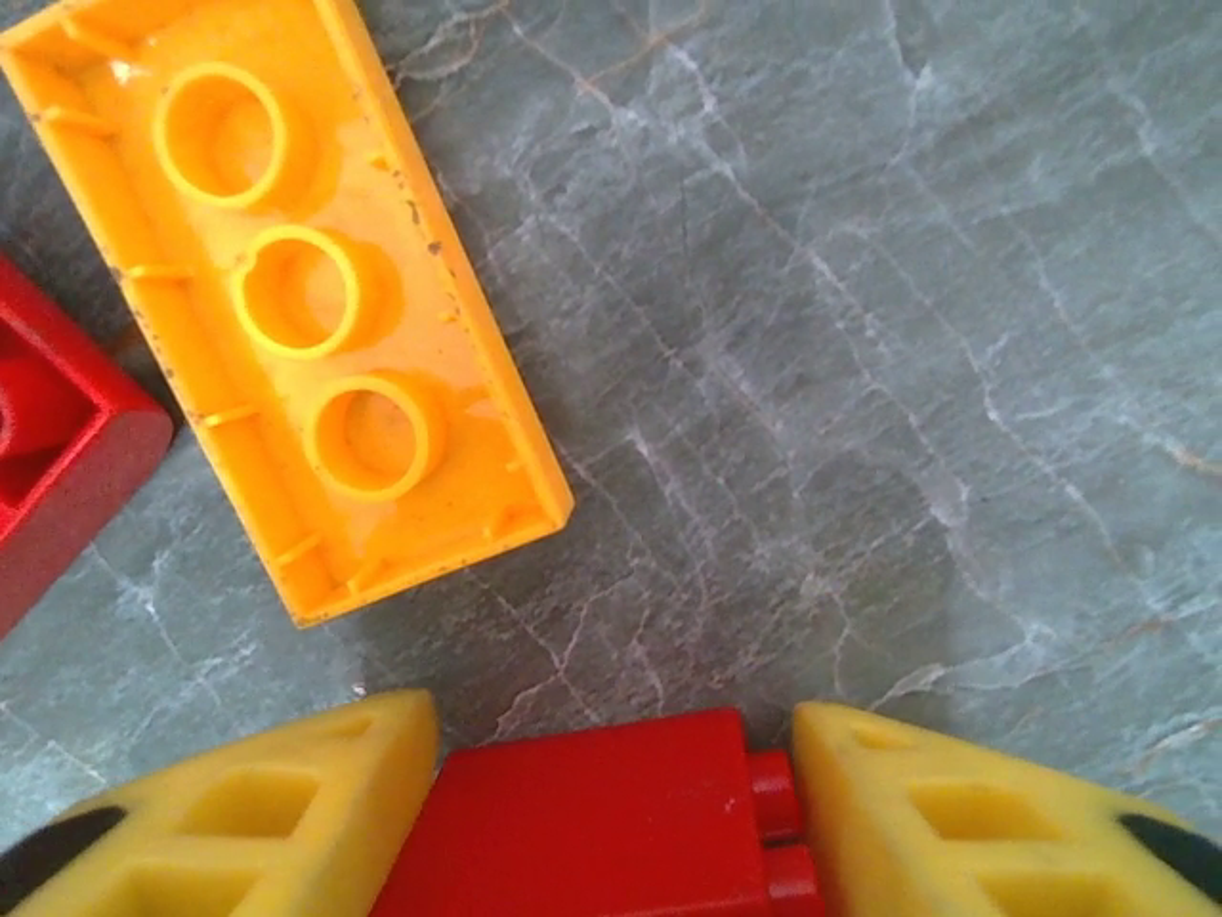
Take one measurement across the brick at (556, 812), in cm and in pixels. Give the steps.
Physical span ≈ 4.1 cm
Opposite edges: (421, 812), (800, 812)
Apparent span = 800 - 421 = 379 px
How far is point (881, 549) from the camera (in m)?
0.087
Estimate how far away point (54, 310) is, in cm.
7.5
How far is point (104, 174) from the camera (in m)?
0.073
